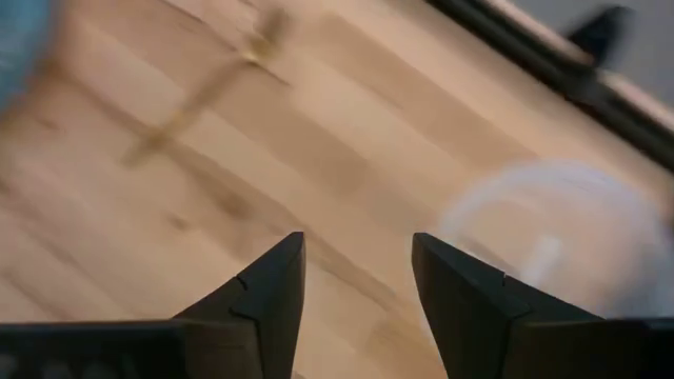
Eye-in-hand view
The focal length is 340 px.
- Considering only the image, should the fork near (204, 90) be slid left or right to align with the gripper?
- right
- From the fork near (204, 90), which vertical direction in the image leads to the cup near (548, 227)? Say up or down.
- down
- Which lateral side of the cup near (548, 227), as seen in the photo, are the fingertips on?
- left
